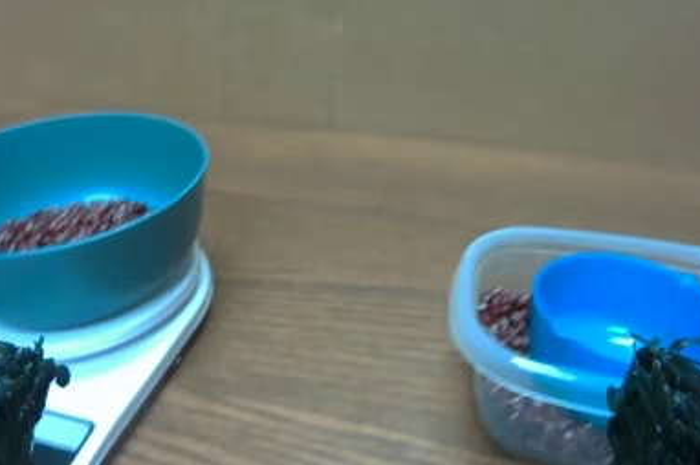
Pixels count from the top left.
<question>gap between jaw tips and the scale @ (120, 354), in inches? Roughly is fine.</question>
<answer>10 inches</answer>
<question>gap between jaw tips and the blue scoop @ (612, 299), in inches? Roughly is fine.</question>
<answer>10 inches</answer>
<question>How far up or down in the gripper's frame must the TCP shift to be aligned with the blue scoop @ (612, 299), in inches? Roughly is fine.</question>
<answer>down by 5 inches</answer>
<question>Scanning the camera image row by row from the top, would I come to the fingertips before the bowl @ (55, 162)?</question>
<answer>no</answer>
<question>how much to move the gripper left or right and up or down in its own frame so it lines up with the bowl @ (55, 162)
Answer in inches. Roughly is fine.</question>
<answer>left by 8 inches, down by 4 inches</answer>
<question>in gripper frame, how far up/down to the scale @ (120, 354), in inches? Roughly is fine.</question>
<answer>down by 6 inches</answer>
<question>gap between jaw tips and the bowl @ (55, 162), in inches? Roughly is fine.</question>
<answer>15 inches</answer>
